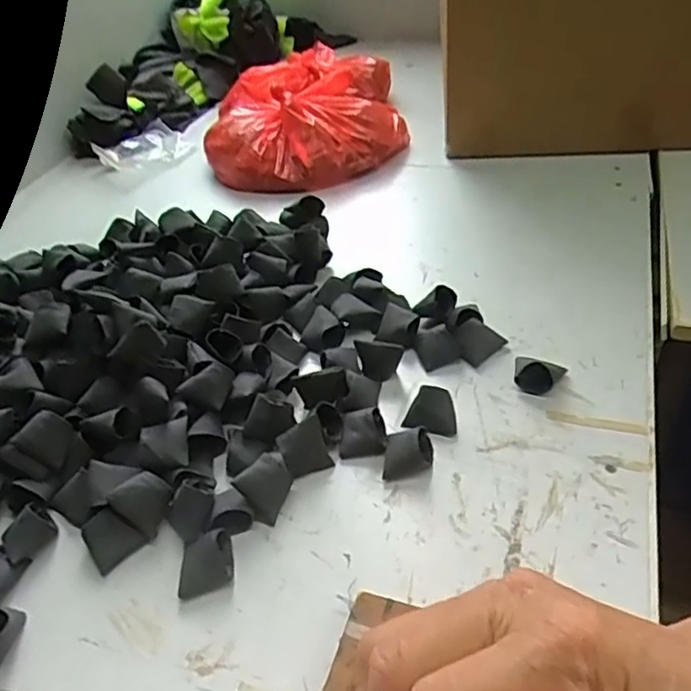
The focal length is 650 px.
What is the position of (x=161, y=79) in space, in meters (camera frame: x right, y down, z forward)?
(-0.316, -0.456, 1.114)

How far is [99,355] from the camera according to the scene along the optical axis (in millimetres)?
581

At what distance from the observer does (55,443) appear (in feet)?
1.723

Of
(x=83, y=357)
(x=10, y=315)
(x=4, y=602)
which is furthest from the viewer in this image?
(x=10, y=315)

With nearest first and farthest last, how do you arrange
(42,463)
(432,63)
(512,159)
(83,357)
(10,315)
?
(42,463) < (83,357) < (10,315) < (512,159) < (432,63)

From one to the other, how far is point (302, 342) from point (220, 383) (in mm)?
112

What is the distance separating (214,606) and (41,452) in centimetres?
19.7

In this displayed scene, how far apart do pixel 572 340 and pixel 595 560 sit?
0.222 metres

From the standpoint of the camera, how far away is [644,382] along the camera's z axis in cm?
55.9

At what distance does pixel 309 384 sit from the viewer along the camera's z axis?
55.9 centimetres

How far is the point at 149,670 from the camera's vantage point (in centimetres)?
41.2

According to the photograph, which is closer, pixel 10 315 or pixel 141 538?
pixel 141 538

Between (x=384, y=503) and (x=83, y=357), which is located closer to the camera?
(x=384, y=503)

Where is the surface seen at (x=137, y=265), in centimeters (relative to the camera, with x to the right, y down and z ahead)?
(-21.9, -8.5, 68.6)

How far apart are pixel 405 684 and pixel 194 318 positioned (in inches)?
19.36

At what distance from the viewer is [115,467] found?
19.78 inches

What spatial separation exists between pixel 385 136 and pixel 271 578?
0.660 meters

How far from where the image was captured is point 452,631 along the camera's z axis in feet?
0.568

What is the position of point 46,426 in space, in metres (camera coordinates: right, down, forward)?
(-0.242, 0.066, 0.525)

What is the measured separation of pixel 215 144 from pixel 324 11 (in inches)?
24.67

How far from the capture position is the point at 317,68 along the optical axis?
106.1 centimetres

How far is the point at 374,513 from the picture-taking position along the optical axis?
485 mm
